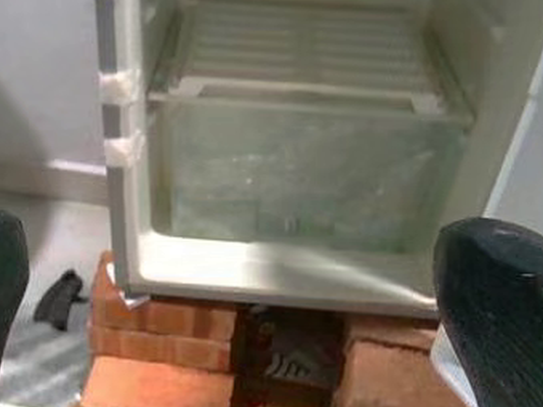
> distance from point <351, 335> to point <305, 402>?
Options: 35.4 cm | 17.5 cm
17.5 cm
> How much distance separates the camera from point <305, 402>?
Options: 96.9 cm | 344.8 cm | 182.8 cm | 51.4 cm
96.9 cm
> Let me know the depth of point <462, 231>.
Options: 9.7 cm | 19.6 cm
9.7 cm
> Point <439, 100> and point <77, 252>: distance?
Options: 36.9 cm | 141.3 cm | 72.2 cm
72.2 cm
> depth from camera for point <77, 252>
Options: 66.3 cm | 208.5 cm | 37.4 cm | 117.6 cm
117.6 cm
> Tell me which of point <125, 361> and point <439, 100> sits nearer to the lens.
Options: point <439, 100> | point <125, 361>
point <439, 100>
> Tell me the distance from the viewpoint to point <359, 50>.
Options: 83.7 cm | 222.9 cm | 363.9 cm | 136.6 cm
83.7 cm
